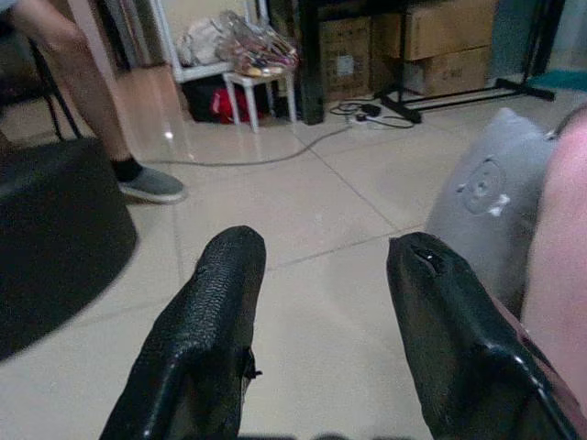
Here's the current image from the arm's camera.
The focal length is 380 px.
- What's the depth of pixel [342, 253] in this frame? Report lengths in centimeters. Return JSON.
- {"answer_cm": 92.7}
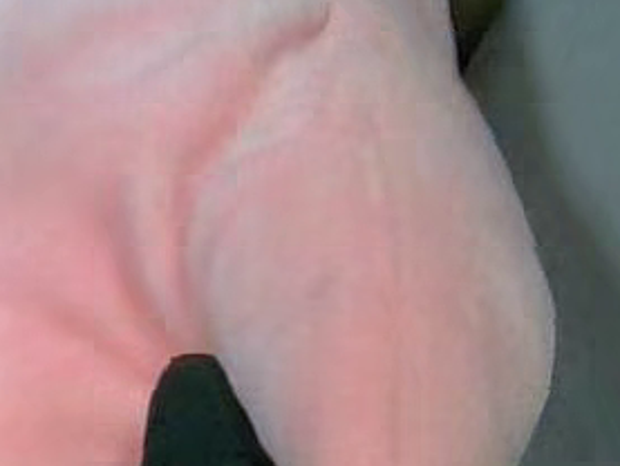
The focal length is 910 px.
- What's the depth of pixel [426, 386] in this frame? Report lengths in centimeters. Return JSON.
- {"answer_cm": 6.5}
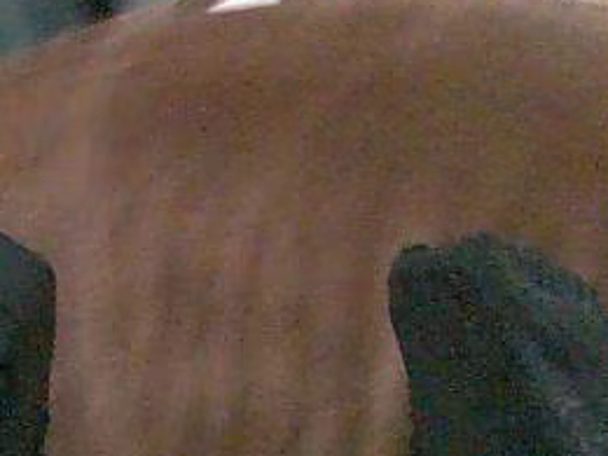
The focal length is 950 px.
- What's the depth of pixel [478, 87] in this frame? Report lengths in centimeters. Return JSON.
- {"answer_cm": 48.9}
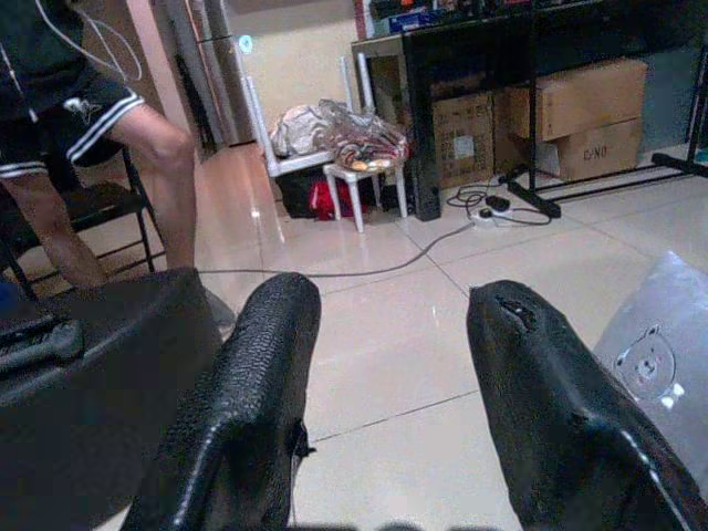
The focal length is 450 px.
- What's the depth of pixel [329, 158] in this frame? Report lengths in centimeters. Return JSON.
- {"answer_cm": 194.3}
